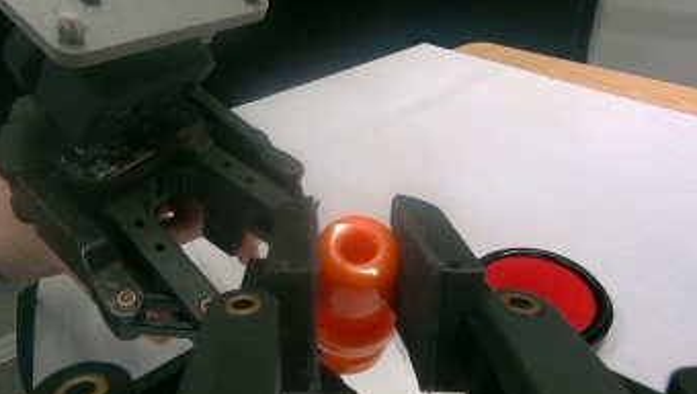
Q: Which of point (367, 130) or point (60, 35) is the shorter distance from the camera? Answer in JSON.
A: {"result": "point (60, 35)"}
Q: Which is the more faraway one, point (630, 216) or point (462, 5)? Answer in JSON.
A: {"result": "point (462, 5)"}
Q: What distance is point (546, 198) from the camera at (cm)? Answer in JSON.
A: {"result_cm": 31.0}
